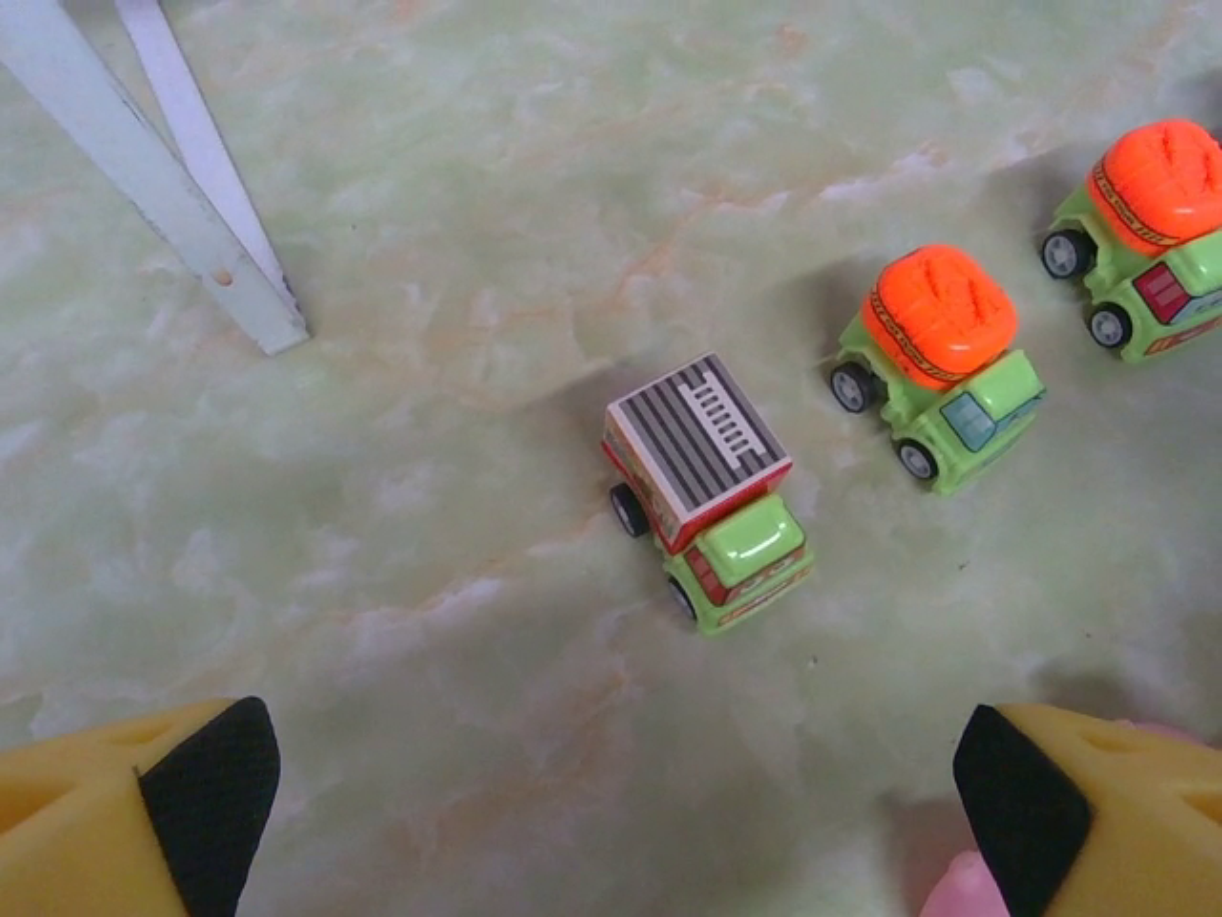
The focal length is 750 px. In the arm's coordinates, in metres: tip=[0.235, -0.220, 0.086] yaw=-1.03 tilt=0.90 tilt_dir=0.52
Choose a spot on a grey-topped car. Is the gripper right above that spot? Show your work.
Grey-topped car: at (703, 493)
Where the gripper would land: (611, 721)
Gap right in the image ≈ 0.016 m
Gap up in the image ≈ 0.039 m
Image right, in the arm's axes = (cos(yaw), sin(yaw)) = (cos(-1.03), sin(-1.03)) = (0.515, -0.857)
Image up, in the arm's axes = (-sin(yaw), cos(yaw)) = (0.857, 0.515)
Move = gap right * image right + gap up * image up = 0.016 * (0.515, -0.857) + 0.039 * (0.857, 0.515) = (0.042, 0.006) m
Target = tip + move = (0.235, -0.220) + (0.042, 0.006) = (0.277, -0.214) m
Length of the move = sqrt(0.042^2 + 0.006^2) = 0.042 m
Lined up (within 0.02 m)? 0.042 >= 0.02, so no
